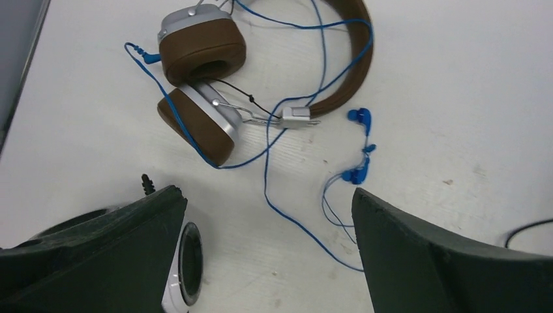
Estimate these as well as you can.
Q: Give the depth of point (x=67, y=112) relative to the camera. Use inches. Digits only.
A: 11.0
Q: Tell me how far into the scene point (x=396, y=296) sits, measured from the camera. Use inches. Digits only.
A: 3.6
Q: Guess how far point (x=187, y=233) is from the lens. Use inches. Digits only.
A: 8.9
